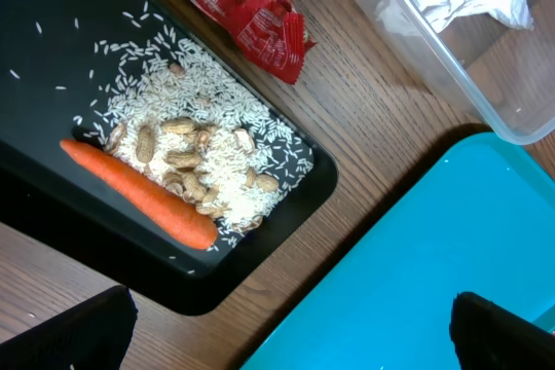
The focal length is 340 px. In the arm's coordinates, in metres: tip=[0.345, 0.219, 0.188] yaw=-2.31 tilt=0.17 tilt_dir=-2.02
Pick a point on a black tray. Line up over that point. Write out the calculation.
Black tray: pixel (31, 195)
Going straight down, the gripper lands at: (255, 134)
Offset right in the picture ~ -0.175 m
Offset up in the picture ~ -0.042 m
Picture right, in the arm's axes = (cos(yaw), sin(yaw)) = (cos(-2.31), sin(-2.31)) = (-0.674, -0.739)
Picture up, in the arm's axes = (-sin(yaw), cos(yaw)) = (0.739, -0.674)
Move = offset right * picture right + offset up * picture up = -0.175 * (-0.674, -0.739) + (-0.042) * (0.739, -0.674) = (0.087, 0.158) m
Target = tip + move = (0.345, 0.219) + (0.087, 0.158) = (0.432, 0.377) m
Distance to move = sqrt(0.087**2 + 0.158**2) = 0.180 m
Lined up to begin with (within 0.02 m)? 0.180 >= 0.02, so no
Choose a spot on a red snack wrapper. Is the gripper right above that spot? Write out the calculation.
Red snack wrapper: pixel (264, 25)
Going straight down, the gripper lands at: (255, 134)
Offset right in the picture ~ 0.007 m
Offset up in the picture ~ 0.078 m
Picture right, in the arm's axes = (cos(yaw), sin(yaw)) = (cos(-2.31), sin(-2.31)) = (-0.674, -0.739)
Picture up, in the arm's axes = (-sin(yaw), cos(yaw)) = (0.739, -0.674)
Move = offset right * picture right + offset up * picture up = 0.007 * (-0.674, -0.739) + 0.078 * (0.739, -0.674) = (0.053, -0.058) m
Target = tip + move = (0.345, 0.219) + (0.053, -0.058) = (0.398, 0.161) m
Distance to move = sqrt(0.053**2 + (-0.058)**2) = 0.079 m
Lined up (within 0.02 m)? 0.079 >= 0.02, so no
